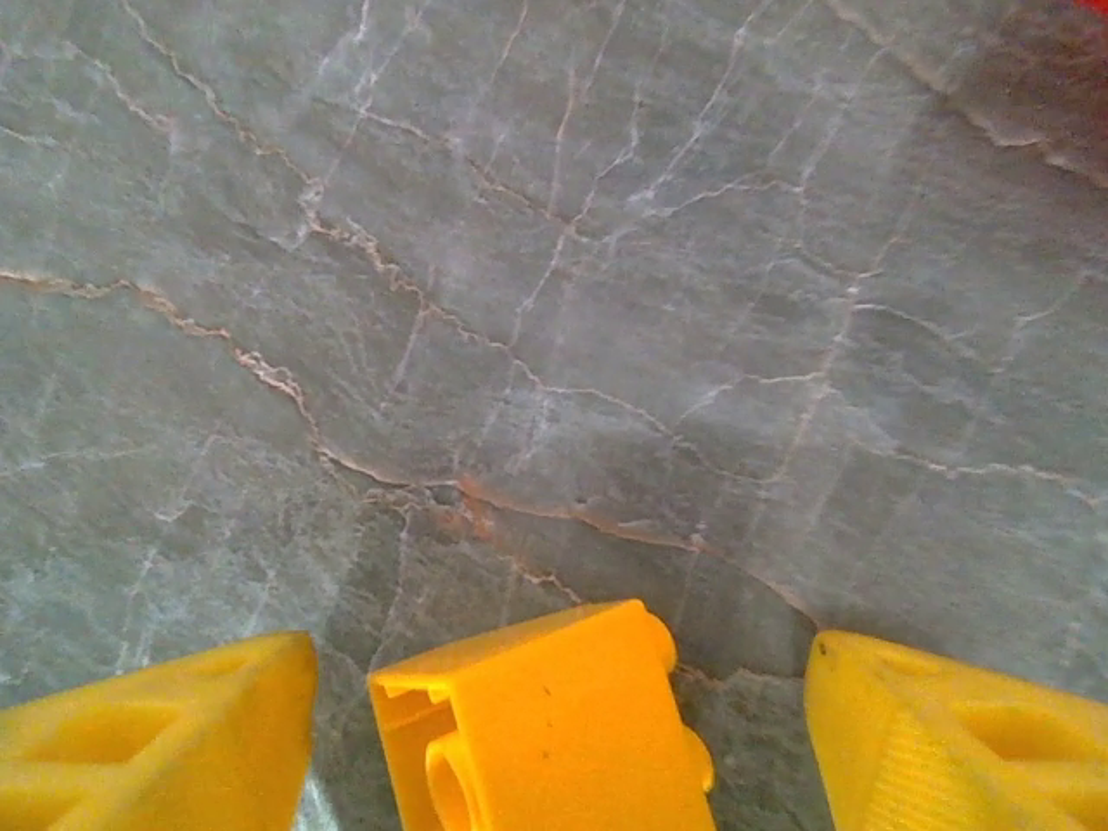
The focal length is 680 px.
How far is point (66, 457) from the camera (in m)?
0.119
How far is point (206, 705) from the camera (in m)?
0.069
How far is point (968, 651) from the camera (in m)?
0.094
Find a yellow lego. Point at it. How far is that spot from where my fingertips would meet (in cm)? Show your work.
Where the fingertips would meet: at (563, 664), depth ≈ 9.3 cm
Yellow lego: at (547, 727), depth ≈ 7.7 cm
Ahead = object depth - fingertip depth = 7.7 - 9.3 = -1.6 cm
Right of the fingertips ≈ -0.2 cm
Down from the fingertips ≈ 0.1 cm
Total distance = √(ahead² + right² + down²) = √((-1.6)² + (-0.2)² + 0.1²) = 1.6 cm
